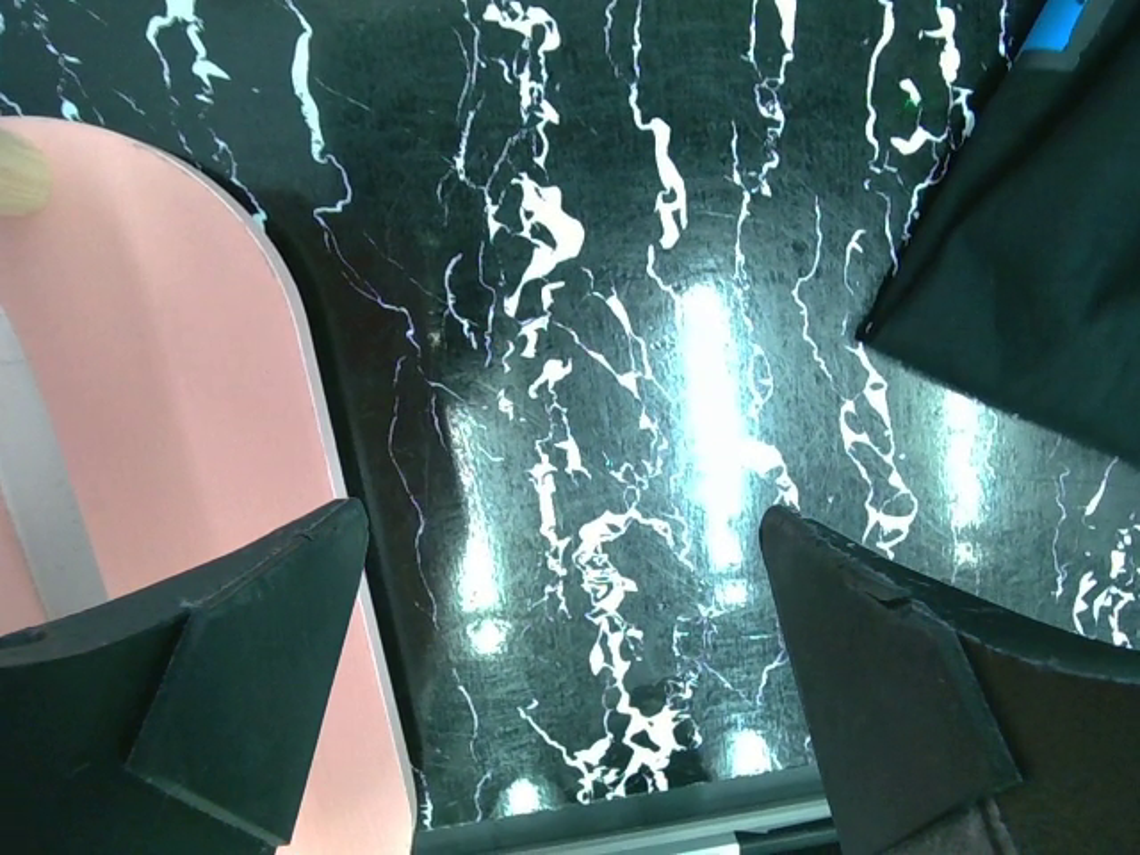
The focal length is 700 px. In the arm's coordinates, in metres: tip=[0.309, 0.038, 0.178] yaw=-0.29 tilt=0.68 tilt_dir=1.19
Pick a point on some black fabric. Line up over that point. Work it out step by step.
Black fabric: at (1010, 298)
Spot straight below the gripper: (541, 407)
Gap right in the picture: about 0.208 m
Gap up in the picture: about 0.051 m
Picture right, in the arm's axes = (cos(yaw), sin(yaw)) = (cos(-0.29), sin(-0.29)) = (0.958, -0.286)
Picture up, in the arm's axes = (-sin(yaw), cos(yaw)) = (0.286, 0.958)
Move = gap right * picture right + gap up * picture up = 0.208 * (0.958, -0.286) + 0.051 * (0.286, 0.958) = (0.214, -0.011) m
Goal = tip + move = (0.309, 0.038) + (0.214, -0.011) = (0.523, 0.027) m
Distance to move = sqrt(0.214^2 + (-0.011)^2) = 0.214 m
Already lined up (within 0.02 m)? 0.214 >= 0.02, so no
